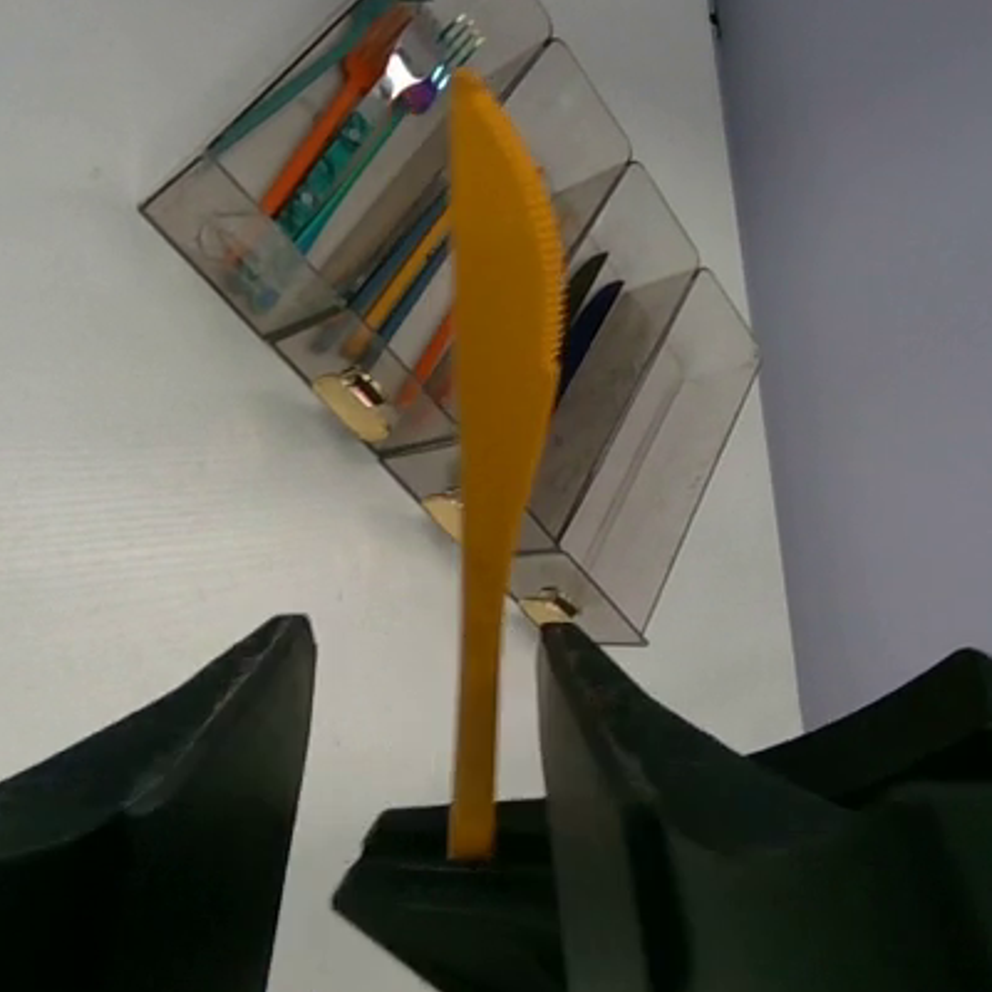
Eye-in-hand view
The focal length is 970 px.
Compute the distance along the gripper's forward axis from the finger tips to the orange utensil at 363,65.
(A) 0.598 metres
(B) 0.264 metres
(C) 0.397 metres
C
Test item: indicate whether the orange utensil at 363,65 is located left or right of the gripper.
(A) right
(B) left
B
